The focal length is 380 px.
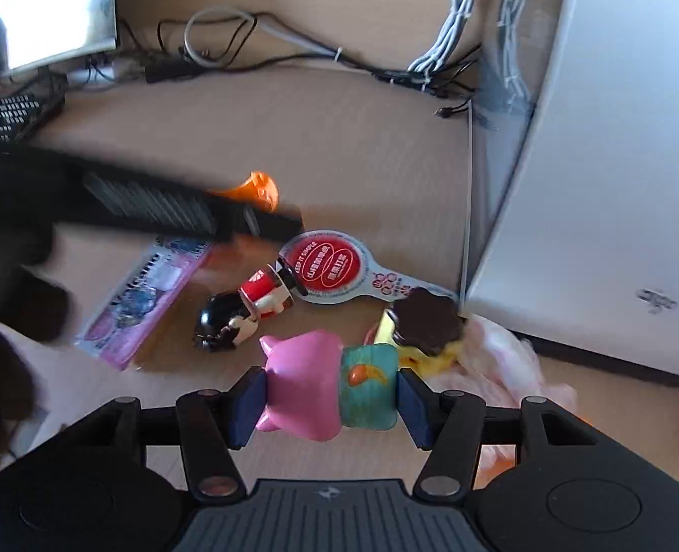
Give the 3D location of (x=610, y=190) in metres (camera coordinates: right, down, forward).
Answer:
(0.102, -0.034, 0.114)

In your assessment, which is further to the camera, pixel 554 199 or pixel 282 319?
pixel 282 319

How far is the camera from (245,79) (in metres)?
0.477

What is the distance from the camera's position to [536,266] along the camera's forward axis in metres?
0.153

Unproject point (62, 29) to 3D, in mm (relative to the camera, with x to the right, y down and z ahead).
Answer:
(-455, -421, 399)

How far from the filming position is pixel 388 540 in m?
0.045

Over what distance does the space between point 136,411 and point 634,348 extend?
0.232 metres

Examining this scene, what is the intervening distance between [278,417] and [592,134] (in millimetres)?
149

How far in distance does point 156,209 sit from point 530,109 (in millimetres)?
127

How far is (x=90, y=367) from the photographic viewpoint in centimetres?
19.3

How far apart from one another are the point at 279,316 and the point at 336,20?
43.5 cm

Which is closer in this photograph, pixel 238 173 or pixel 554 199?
pixel 554 199

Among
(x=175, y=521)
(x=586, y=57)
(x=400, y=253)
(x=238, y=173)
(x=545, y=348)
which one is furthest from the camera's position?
(x=238, y=173)

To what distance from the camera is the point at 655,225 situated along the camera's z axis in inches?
4.45

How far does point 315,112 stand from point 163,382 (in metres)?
0.330

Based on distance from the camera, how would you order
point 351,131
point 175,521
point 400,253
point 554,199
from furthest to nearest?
1. point 351,131
2. point 400,253
3. point 554,199
4. point 175,521

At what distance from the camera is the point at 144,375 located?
0.193 meters

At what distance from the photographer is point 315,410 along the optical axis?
0.398ft

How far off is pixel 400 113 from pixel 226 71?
0.937 feet

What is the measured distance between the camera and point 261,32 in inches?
18.65

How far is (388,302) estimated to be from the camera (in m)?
0.227

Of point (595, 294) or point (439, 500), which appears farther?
point (595, 294)

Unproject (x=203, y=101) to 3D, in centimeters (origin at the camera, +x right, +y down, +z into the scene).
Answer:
(-17.4, -22.7, 42.9)
